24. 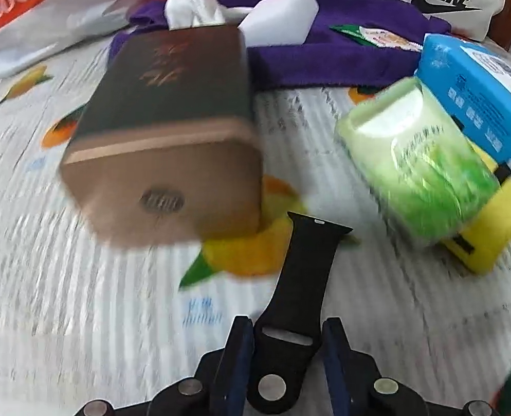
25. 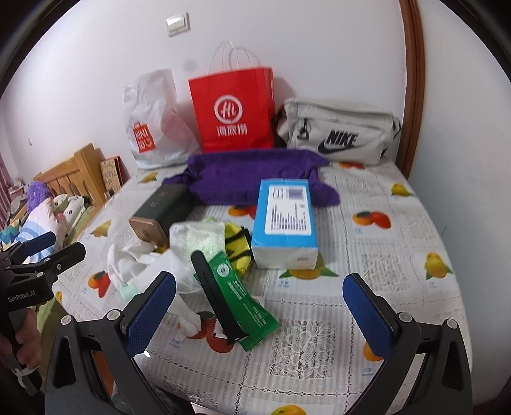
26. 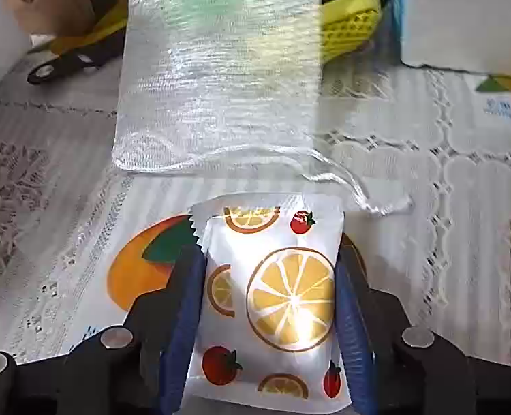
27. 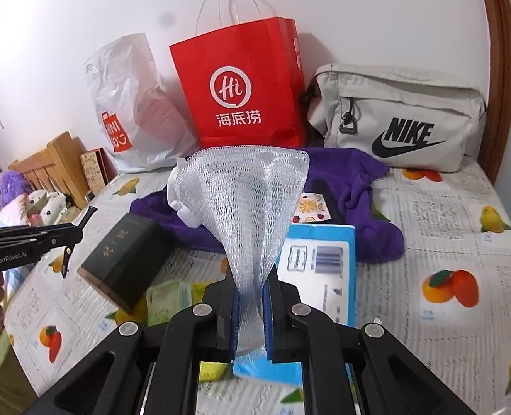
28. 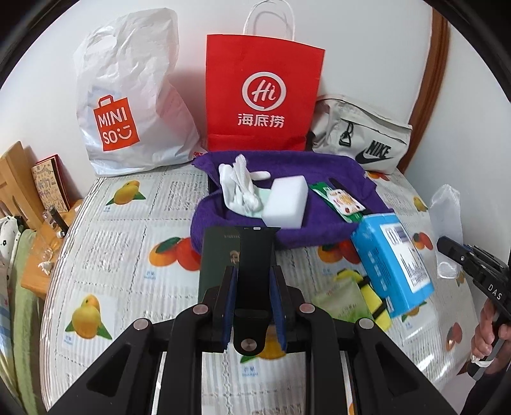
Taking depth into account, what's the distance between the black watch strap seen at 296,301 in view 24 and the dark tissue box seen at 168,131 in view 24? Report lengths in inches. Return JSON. {"value_in": 3.3}
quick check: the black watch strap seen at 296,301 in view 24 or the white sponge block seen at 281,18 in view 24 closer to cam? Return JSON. {"value": "black watch strap"}
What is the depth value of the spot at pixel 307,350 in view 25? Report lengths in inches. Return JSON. {"value_in": 7.5}
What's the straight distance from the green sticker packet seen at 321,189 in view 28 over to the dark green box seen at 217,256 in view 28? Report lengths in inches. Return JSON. {"value_in": 10.5}
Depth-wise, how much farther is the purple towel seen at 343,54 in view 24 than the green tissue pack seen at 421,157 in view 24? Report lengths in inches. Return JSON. {"value_in": 3.3}
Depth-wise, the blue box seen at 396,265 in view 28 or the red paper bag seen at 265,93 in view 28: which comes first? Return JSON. {"value": "blue box"}
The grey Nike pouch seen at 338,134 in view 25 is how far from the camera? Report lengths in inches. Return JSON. {"value_in": 18.6}
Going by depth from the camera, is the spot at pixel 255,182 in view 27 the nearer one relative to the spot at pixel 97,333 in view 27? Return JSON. {"value": true}
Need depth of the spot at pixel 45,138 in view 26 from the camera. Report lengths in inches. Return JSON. {"value_in": 6.7}
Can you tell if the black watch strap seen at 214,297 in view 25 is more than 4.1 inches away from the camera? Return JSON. {"value": true}
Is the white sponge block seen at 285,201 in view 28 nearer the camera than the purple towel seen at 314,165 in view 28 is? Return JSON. {"value": true}
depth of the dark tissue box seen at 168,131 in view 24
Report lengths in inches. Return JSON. {"value_in": 4.2}
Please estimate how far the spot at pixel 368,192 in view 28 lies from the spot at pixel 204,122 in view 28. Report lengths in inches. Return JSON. {"value_in": 15.2}
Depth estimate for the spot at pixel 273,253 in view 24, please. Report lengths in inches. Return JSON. {"value_in": 5.7}
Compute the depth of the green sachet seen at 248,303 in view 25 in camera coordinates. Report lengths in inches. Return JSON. {"value_in": 8.9}
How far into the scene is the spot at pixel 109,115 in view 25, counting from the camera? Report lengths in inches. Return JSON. {"value_in": 25.0}
